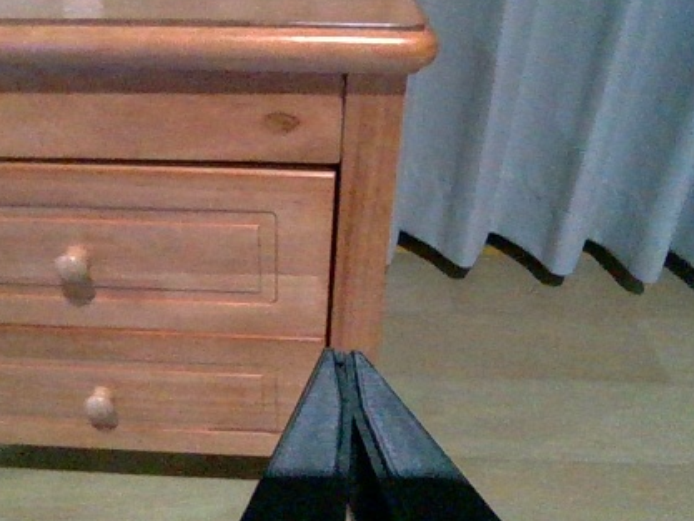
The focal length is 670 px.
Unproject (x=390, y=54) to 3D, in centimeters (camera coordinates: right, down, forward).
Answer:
(2.5, -12.1, 38.5)

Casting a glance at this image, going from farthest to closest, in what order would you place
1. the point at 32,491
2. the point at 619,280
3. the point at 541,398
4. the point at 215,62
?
the point at 619,280 → the point at 541,398 → the point at 32,491 → the point at 215,62

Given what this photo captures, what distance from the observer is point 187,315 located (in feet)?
1.677

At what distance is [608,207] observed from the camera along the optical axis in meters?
1.036

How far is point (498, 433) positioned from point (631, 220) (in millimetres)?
419

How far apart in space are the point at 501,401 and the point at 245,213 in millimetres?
514

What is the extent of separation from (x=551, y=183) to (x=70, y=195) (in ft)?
2.380

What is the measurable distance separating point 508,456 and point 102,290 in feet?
1.667

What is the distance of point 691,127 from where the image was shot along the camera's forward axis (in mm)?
893

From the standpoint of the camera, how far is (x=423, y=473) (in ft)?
0.247

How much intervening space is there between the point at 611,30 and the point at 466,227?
320 millimetres

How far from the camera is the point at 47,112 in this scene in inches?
16.07

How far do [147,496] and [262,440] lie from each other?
0.183 metres

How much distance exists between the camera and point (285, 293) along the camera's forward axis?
19.77 inches

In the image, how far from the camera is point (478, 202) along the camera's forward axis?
96.0 centimetres

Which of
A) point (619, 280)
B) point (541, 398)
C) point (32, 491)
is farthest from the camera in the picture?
point (619, 280)

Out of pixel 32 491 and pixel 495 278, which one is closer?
pixel 32 491

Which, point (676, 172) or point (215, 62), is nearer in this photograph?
point (215, 62)

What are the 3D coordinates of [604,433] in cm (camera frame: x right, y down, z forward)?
(30.2, 20.3, 82.2)

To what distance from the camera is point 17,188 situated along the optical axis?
0.441 meters

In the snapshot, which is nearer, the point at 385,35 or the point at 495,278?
the point at 385,35

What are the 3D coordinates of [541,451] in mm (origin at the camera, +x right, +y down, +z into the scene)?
(220, 218, 791)

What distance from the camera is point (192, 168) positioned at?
43.7 cm
